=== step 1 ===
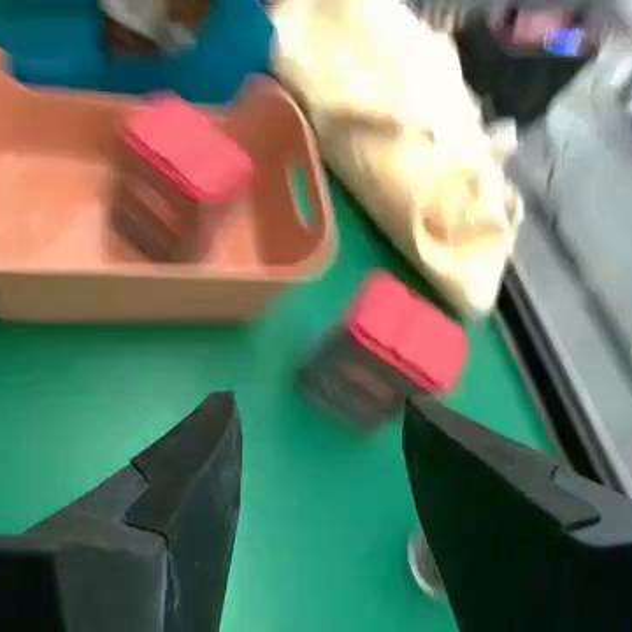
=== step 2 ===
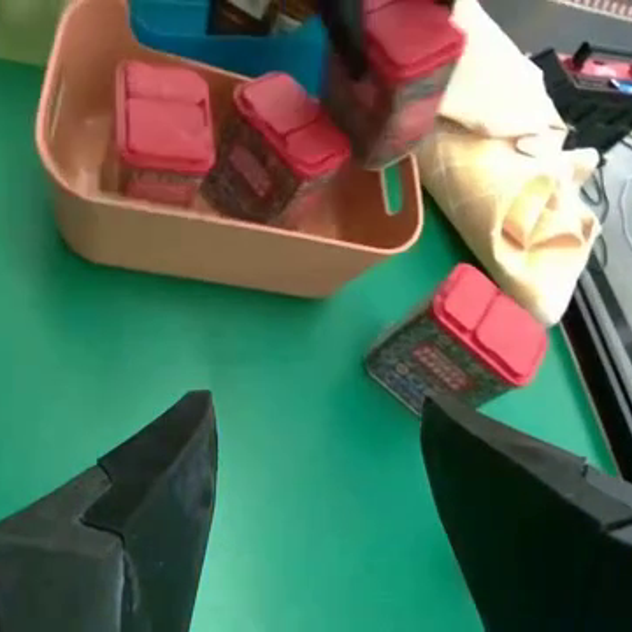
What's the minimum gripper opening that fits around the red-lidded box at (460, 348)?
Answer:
6.3 centimeters
